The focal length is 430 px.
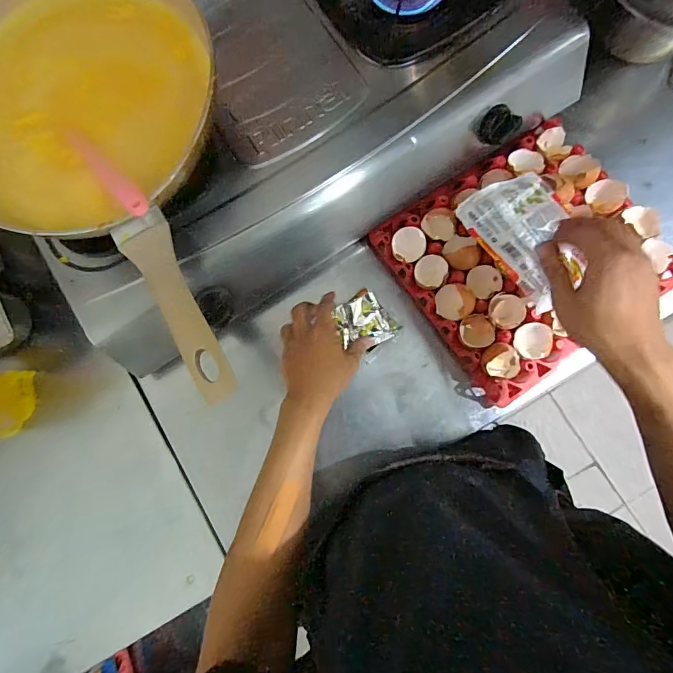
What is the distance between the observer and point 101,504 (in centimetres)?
59.0

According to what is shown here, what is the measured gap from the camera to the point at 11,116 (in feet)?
1.366

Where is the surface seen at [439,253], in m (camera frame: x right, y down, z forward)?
(0.129, -0.106, 0.556)

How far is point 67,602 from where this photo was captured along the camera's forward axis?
58.0 cm

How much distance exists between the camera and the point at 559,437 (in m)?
1.315

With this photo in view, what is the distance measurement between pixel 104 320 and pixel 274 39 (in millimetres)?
405

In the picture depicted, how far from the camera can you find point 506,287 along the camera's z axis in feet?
1.794

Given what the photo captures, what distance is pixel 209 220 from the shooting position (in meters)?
0.495

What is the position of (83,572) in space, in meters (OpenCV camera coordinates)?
(-0.358, 0.332, 0.586)

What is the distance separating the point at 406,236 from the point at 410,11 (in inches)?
10.57

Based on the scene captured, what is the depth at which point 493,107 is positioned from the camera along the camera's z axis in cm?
54.9

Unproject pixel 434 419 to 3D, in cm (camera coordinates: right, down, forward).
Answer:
(12.5, 10.7, 56.6)

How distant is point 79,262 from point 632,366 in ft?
1.876

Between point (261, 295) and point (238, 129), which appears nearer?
point (238, 129)

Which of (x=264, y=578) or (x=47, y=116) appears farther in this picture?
(x=47, y=116)

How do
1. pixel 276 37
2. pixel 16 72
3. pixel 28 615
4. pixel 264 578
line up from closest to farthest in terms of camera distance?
pixel 264 578
pixel 16 72
pixel 276 37
pixel 28 615

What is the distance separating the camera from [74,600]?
0.578m

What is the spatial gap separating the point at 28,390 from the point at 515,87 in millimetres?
754

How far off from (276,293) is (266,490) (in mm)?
267

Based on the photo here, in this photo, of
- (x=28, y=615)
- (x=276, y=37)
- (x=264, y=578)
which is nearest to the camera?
(x=264, y=578)

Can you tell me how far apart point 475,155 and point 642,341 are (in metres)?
0.333

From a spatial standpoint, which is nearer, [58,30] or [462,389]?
[58,30]

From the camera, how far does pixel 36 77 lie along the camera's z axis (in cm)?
42.0
